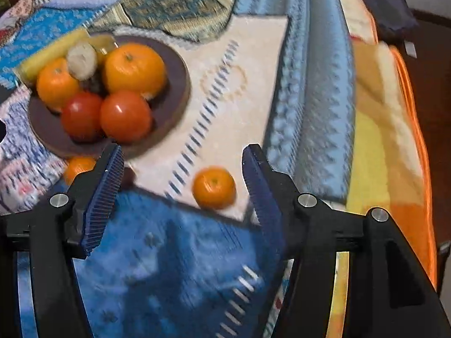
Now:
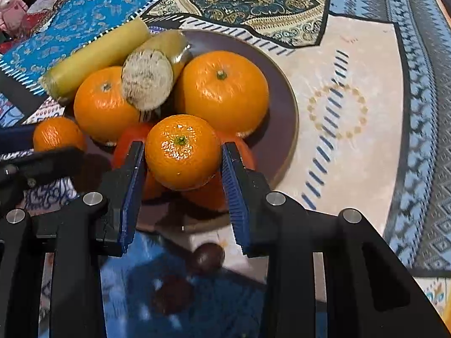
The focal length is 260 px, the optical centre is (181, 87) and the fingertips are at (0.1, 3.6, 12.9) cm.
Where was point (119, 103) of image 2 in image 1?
[66, 79]
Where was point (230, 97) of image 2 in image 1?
[135, 71]
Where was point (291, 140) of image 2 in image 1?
[181, 101]
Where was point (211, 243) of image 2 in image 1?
[126, 168]
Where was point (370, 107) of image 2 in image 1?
[250, 77]
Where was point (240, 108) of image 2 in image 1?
[141, 78]
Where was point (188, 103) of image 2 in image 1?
[108, 77]
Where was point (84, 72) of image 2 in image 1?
[43, 63]
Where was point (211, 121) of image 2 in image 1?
[123, 86]
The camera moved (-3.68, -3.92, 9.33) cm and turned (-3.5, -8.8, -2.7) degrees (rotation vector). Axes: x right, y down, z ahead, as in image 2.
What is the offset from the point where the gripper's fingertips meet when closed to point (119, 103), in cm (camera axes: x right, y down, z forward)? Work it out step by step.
Match in image 1: (66, 79)
Lens distortion: small
Without the rotation = (66, 79) rotated by (3.5, 8.8, 2.7) degrees = (111, 60)
Disparity in y = 60 - 103 = -43 px
Pixels from centre = 60 - 87 = -27 px
Depth = (focal length * move down - pixels from centre * move ahead) / disparity = (260 * (-3.92) - (-27) * 9.33) / (-43) = (-1019.2 - (-251.91)) / (-43) = -767.29 / (-43) = 17.8 cm
Right of the camera = (x - centre x) * depth / focal length = (119 - 181) * 17.8 / 260 = -4.2 cm
Down from the camera = (y - centre y) * depth / focal length = (103 - 87) * 17.8 / 260 = 1.1 cm
From the fingertips = (right, down, depth) - fingertips = (-4.2, 1.1, 17.8) - (0.1, 3.6, 12.9) = (-4.3, -2.5, 4.9) cm
Would the fingertips close on that exact spot? no
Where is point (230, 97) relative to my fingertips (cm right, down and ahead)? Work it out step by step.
Match in image 1: (135, 71)
Lens distortion: small
Without the rotation = (135, 71) rotated by (3.5, 8.8, 2.7) degrees = (176, 54)
Disparity in x = 176 - 230 = -54 px
Pixels from centre = 176 - 181 = -5 px
Depth = (focal length * move right - pixels from centre * move ahead) / disparity = (260 * (-3.68) - (-5) * 9.33) / (-54) = (-956.8 - (-46.65)) / (-54) = -910.15 / (-54) = 16.9 cm
Right of the camera = (x - centre x) * depth / focal length = (230 - 181) * 16.9 / 260 = 3.2 cm
Down from the camera = (y - centre y) * depth / focal length = (97 - 87) * 16.9 / 260 = 0.7 cm
From the fingertips = (right, down, depth) - fingertips = (3.2, 0.7, 16.9) - (0.1, 3.6, 12.9) = (3.1, -2.9, 4.0) cm
Would the fingertips close on that exact spot? no
